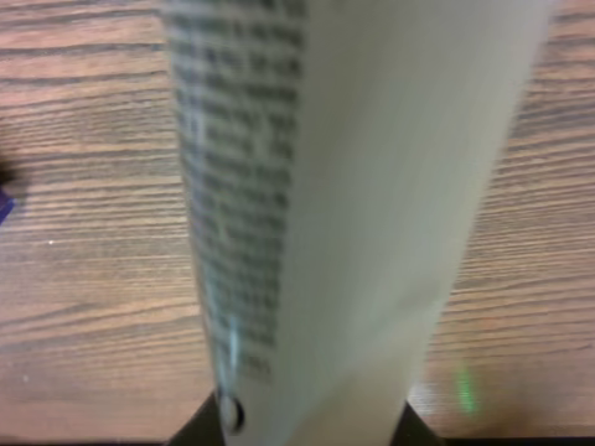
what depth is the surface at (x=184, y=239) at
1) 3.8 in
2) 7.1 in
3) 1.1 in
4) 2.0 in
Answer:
2
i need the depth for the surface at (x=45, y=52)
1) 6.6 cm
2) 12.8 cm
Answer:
2
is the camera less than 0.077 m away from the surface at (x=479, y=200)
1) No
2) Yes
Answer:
1
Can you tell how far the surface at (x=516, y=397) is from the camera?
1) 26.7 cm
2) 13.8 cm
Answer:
1
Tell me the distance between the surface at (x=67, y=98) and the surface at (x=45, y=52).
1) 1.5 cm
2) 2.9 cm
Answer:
1
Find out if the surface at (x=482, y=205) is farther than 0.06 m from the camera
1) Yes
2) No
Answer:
1
